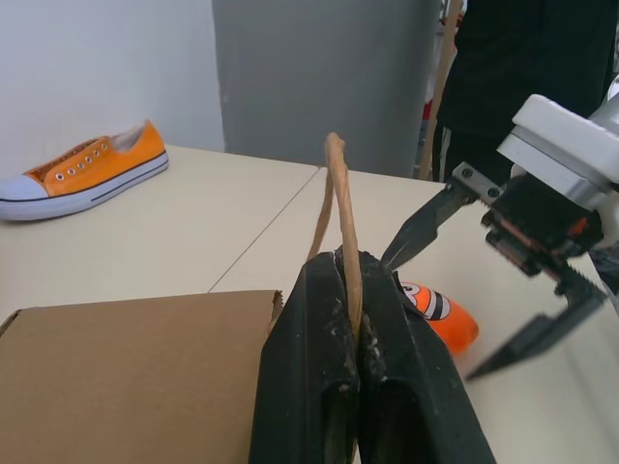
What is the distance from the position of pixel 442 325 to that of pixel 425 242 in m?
0.10

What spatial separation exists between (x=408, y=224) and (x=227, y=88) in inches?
31.55

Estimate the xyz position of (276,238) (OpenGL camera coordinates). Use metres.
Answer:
(-0.039, -0.005, -0.459)

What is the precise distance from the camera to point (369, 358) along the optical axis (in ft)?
0.19

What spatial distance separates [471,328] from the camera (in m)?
0.28

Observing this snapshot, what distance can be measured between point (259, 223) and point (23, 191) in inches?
11.53

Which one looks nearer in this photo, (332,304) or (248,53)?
(332,304)

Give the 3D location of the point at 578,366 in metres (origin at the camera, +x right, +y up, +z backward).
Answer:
(0.209, -0.103, -0.293)

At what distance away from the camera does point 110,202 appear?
1.746 feet

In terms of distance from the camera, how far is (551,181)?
0.470 ft

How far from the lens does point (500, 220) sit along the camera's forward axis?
0.18m

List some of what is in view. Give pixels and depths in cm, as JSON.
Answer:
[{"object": "orange carrot toy", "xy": [445, 315], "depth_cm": 27.9}]

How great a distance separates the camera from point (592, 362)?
0.29 metres

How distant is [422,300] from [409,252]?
9.5 centimetres

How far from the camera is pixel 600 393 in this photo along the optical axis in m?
0.28

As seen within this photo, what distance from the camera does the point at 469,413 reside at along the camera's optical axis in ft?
0.18

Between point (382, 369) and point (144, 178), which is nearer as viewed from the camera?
point (382, 369)
